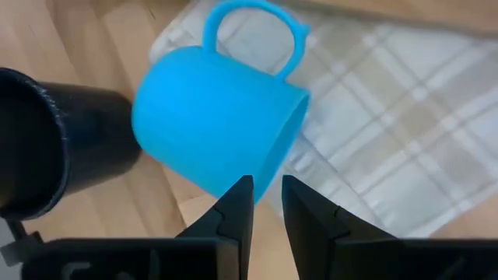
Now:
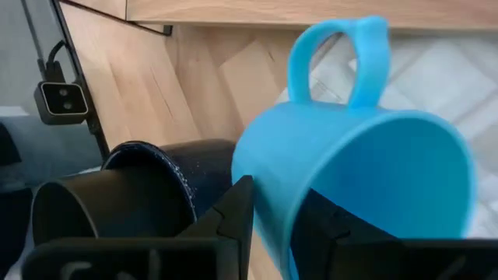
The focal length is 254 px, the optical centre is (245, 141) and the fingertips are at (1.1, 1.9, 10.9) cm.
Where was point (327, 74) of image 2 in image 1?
[194, 25]
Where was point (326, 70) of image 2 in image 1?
[193, 22]
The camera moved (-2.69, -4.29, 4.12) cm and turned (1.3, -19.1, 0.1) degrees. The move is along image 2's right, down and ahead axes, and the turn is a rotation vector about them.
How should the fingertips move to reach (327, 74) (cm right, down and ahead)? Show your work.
Same point in image 1: (194, 25)
Lens distortion: small
Corrected for the turn = (194, 25) rotated by (-1.3, 19.1, -0.1) degrees = (279, 33)
Disparity in x = 279 − 327 = -48 px
Pixels from centre = 279 − 245 = 34 px
Depth = (focal length × move right − pixels from centre × move ahead) / disparity = (254 × (-2.69) − 34 × 4.12) / (-48) = (-683.26 − 140.08) / (-48) = -823.34 / (-48) = 17.2 cm
Right of the camera = (x − centre x) × depth / focal length = (327 − 245) × 17.2 / 254 = 5.6 cm
Down from the camera = (y − centre y) × depth / focal length = (74 − 141) × 17.2 / 254 = -4.5 cm
Offset = (right, down, depth) − fingertips = (5.6, -4.5, 17.2) − (1.1, 1.9, 10.9) = (4.5, -6.4, 6.3) cm
Between the fingers? no
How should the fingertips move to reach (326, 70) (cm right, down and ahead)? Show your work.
Same point in image 1: (193, 22)
Lens distortion: small
Corrected for the turn = (193, 22) rotated by (-1.3, 19.1, -0.1) degrees = (278, 30)
Disparity in x = 278 − 326 = -48 px
Pixels from centre = 278 − 245 = 33 px
Depth = (focal length × move right − pixels from centre × move ahead) / disparity = (254 × (-2.69) − 33 × 4.12) / (-48) = (-683.26 − 135.96) / (-48) = -819.22 / (-48) = 17.1 cm
Right of the camera = (x − centre x) × depth / focal length = (326 − 245) × 17.1 / 254 = 5.5 cm
Down from the camera = (y − centre y) × depth / focal length = (70 − 141) × 17.1 / 254 = -4.8 cm
Offset = (right, down, depth) − fingertips = (5.5, -4.8, 17.1) − (1.1, 1.9, 10.9) = (4.4, -6.7, 6.2) cm
Between the fingers? no
